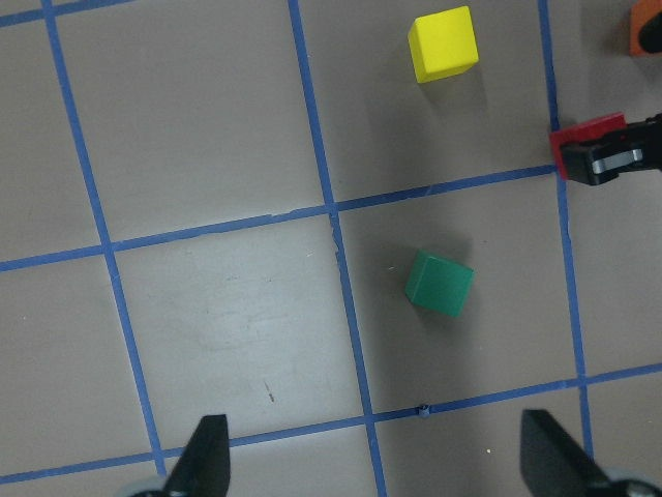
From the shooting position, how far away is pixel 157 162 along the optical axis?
0.489 m

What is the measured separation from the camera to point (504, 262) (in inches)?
20.08

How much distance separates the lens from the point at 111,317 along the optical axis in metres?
0.512

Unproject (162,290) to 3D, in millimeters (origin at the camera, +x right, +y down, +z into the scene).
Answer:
(-181, 42, 508)

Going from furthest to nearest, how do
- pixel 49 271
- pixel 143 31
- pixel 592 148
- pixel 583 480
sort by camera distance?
pixel 49 271 > pixel 143 31 > pixel 592 148 > pixel 583 480

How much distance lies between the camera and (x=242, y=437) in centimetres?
53.4

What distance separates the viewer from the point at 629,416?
53.8cm

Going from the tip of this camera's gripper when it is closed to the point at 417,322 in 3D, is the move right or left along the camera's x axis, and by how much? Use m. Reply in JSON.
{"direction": "right", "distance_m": 0.078}

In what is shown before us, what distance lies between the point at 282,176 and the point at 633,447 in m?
0.498

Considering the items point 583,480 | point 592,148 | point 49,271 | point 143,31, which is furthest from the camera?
point 49,271

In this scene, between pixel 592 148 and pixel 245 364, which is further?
pixel 245 364

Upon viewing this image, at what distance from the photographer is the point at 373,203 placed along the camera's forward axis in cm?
49.8

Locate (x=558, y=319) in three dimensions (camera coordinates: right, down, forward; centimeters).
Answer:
(24.3, 7.5, 52.0)

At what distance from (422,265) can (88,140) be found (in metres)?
0.357

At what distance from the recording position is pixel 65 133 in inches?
19.02

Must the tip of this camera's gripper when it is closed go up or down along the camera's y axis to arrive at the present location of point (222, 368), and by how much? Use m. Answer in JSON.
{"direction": "down", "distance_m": 0.070}

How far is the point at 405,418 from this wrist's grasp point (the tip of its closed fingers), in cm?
40.1

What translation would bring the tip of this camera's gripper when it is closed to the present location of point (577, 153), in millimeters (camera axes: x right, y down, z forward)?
(194, -139, 245)

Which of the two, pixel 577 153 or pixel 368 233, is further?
pixel 368 233

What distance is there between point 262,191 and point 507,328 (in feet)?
0.988

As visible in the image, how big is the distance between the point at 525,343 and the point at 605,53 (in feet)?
1.014

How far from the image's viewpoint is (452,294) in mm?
460

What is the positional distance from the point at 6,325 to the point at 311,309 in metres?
0.327

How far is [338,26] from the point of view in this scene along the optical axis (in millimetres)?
473

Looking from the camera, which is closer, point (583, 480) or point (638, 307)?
point (583, 480)

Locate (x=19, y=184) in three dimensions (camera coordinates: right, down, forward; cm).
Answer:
(-32.2, -6.7, 49.0)

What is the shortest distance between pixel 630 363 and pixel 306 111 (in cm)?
44.6
